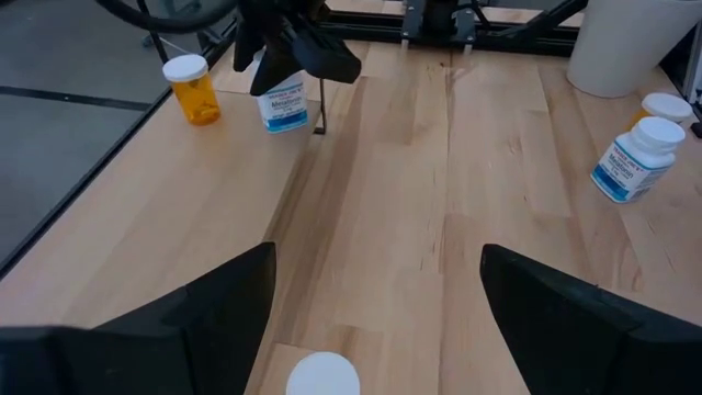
If I add a logo on one half, which half keeps it off the white bottle near (637,159), right or left? left
If a crop box centered on the white round cap near (323,376) were slid until it was centered on the white bottle near (637,159), would it slide left or right? right
With y measured upward from the image's bottom edge, which of the white round cap near (323,376) or the white bottle near (637,159) comes first when sorting by y descending? the white bottle
Which of the white round cap near (323,376) or the white bottle near (637,159) survives longer if the picture is cropped downward from its top? the white round cap
